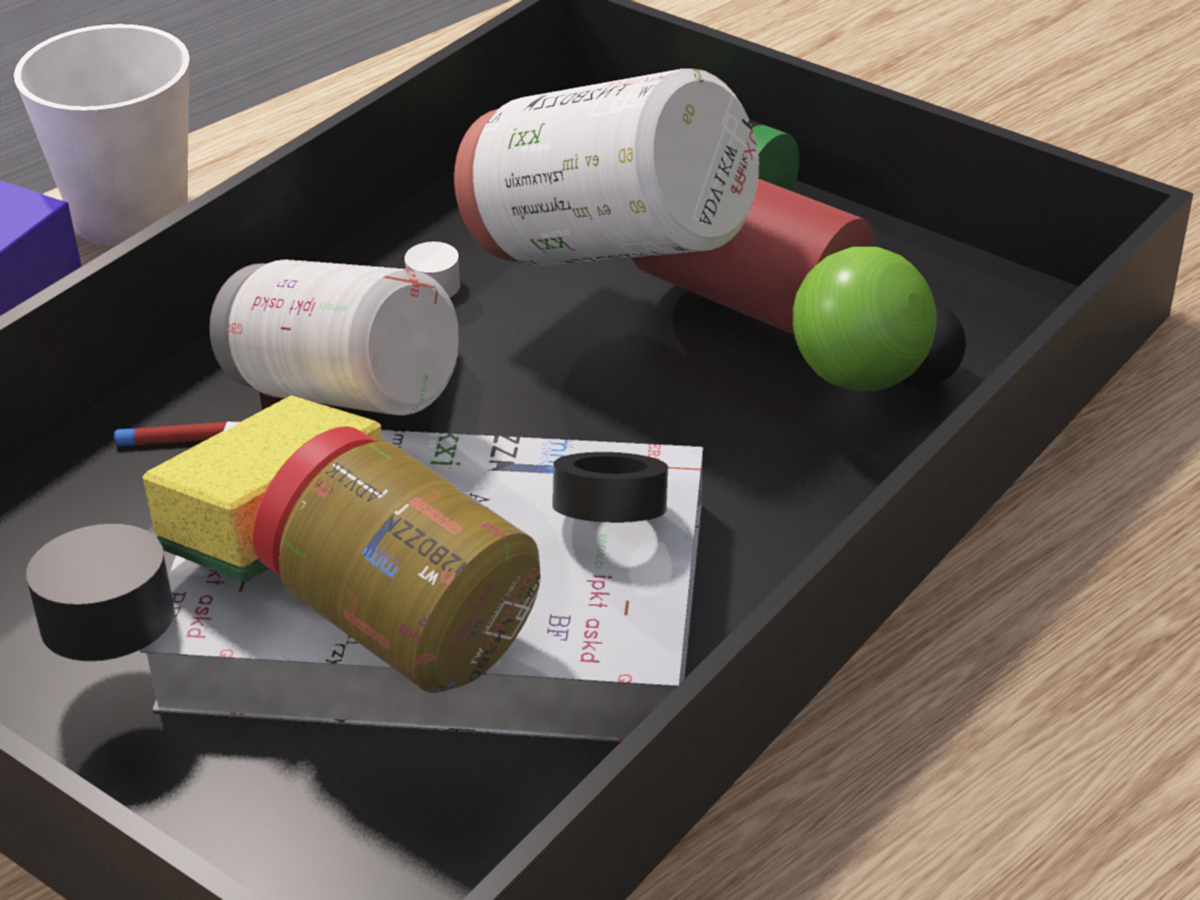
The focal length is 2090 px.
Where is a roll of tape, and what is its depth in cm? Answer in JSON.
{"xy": [610, 487], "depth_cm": 87.1}
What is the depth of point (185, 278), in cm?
105.1
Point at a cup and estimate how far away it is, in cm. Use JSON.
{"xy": [114, 144], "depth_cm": 109.6}
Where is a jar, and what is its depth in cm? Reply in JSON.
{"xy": [337, 334], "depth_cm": 90.0}
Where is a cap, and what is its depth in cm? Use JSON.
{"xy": [436, 264], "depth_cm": 109.1}
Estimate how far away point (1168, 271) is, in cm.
105.2
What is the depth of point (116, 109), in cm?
108.1
